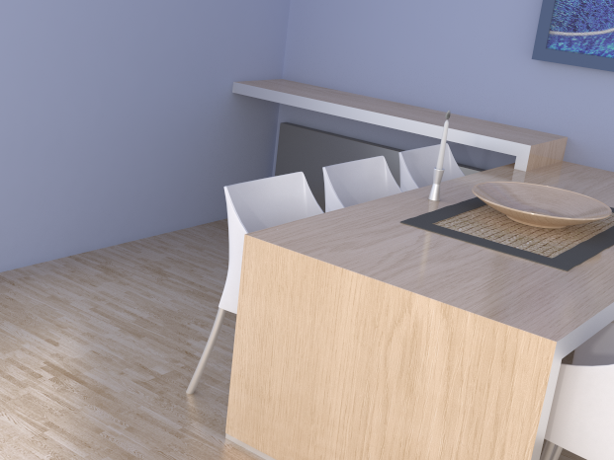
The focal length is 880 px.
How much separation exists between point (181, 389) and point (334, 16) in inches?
108

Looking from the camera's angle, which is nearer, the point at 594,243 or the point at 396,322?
the point at 396,322

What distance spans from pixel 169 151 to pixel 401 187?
1.51 metres

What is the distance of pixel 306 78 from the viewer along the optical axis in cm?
534

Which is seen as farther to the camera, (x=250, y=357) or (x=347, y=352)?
(x=250, y=357)

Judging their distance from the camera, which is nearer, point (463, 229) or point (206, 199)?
point (463, 229)

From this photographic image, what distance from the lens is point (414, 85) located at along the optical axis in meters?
4.91

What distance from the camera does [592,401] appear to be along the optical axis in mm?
2295

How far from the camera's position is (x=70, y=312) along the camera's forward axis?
3.74 meters

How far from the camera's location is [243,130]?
17.3 ft

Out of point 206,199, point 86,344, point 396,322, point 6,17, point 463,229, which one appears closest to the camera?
point 396,322

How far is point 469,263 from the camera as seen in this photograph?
106 inches

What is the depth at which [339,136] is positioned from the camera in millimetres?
5175

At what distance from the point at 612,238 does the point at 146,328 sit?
187 centimetres

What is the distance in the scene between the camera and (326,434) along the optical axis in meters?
2.64

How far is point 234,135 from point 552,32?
1888mm

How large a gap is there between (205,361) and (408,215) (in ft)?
2.93

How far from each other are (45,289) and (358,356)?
196 cm

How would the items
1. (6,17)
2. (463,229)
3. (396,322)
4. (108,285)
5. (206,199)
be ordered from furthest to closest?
(206,199), (108,285), (6,17), (463,229), (396,322)

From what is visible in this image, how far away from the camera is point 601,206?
10.7 feet

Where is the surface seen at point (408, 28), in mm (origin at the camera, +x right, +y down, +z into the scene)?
(559, -1113, 4870)

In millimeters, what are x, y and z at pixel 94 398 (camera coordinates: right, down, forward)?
(-750, 595, 3058)

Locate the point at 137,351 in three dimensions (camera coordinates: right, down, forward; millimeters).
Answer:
(-672, 485, 3453)
